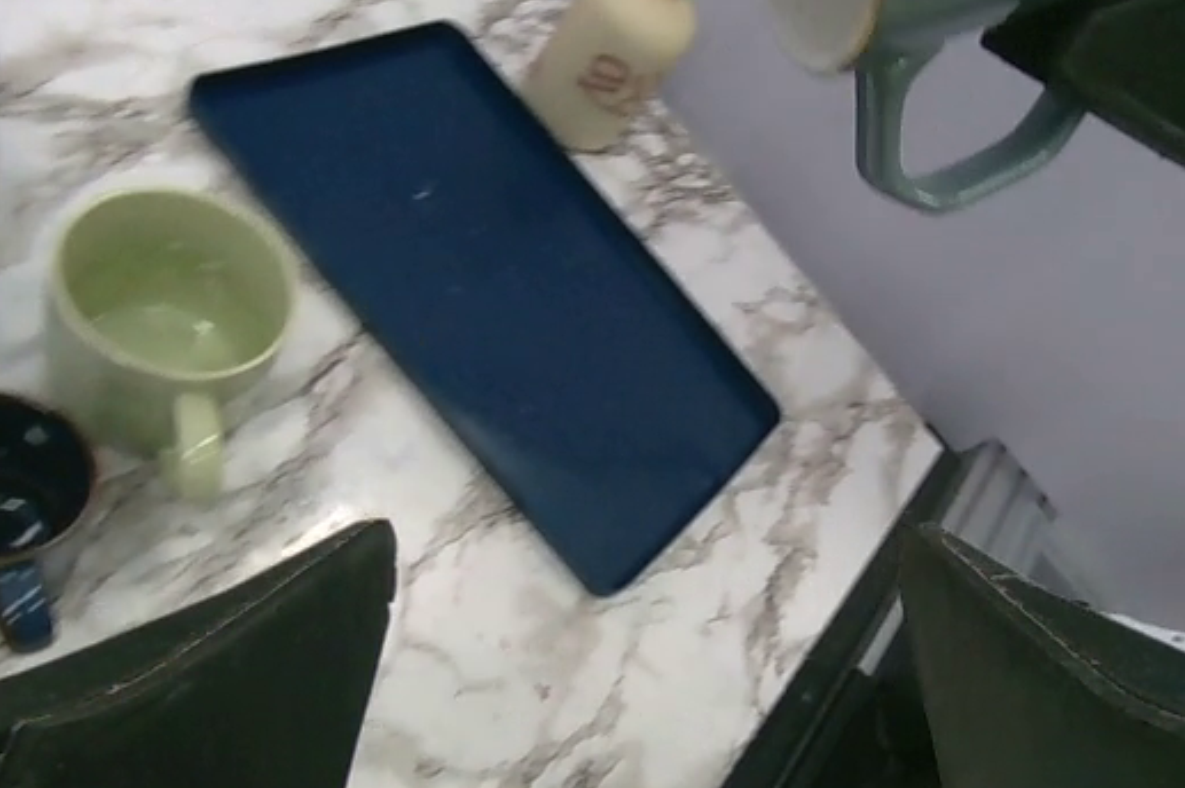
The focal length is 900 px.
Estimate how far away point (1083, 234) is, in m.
0.658
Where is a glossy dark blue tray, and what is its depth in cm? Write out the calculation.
Pixel: (418, 184)
Opposite edges: (309, 54), (696, 513)
Span in the image = sqrt((696 - 309)^2 + (513 - 54)^2) = 600 px
Actual span: about 36.7 cm
Distance from the camera = focal length * actual span / span in the image = 900 * 36.7 / 600 = 55.0 cm
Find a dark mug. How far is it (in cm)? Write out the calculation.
Pixel: (17, 459)
Opposite edges: (19, 399), (19, 649)
Span in the image = 649 - 399 = 250 px
Actual span: about 8.5 cm
Distance from the camera = focal length * actual span / span in the image = 900 * 8.5 / 250 = 30.6 cm
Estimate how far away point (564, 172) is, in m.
0.626
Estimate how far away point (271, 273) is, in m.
0.380
